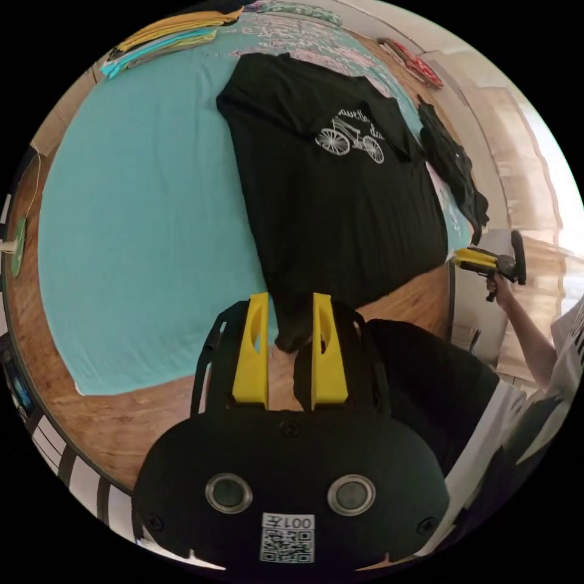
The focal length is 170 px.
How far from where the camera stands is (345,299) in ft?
0.800

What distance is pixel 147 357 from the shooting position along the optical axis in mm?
161

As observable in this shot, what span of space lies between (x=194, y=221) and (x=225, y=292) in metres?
0.093

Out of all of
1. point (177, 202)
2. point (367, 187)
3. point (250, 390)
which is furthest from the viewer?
point (367, 187)

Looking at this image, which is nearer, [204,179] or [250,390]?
[250,390]

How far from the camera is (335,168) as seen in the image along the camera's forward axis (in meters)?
0.220

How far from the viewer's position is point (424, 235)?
1.036 ft

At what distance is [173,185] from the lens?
0.490ft

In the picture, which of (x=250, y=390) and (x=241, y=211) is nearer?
(x=250, y=390)

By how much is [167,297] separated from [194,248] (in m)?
0.065

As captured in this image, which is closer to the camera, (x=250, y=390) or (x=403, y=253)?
(x=250, y=390)

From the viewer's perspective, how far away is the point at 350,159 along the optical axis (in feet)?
0.750

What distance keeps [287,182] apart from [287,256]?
10.1 centimetres

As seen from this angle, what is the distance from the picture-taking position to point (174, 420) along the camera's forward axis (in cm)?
73.2

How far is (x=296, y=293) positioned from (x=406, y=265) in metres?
0.234

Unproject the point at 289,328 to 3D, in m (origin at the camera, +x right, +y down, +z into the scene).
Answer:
(-0.007, 0.040, 0.220)

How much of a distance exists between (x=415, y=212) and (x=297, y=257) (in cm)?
31.6

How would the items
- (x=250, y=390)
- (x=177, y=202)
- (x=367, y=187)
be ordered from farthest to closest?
1. (x=367, y=187)
2. (x=177, y=202)
3. (x=250, y=390)

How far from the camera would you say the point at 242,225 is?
0.620 feet

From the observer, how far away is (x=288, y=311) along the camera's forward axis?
216mm

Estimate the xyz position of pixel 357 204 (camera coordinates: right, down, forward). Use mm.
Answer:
(98, -148, 238)

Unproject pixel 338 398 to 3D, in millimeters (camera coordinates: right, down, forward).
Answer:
(18, 41, 61)

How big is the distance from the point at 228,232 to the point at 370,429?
21.2cm
